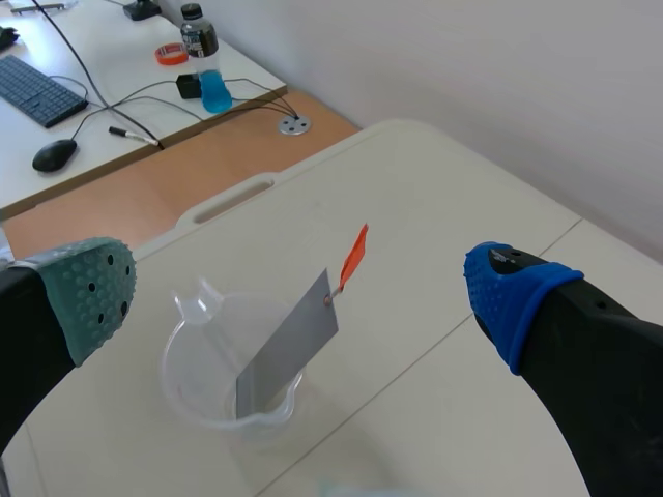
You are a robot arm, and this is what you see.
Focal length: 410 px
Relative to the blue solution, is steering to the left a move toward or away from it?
toward
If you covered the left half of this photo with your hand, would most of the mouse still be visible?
no
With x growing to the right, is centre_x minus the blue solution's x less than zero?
no
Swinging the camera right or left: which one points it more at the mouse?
left
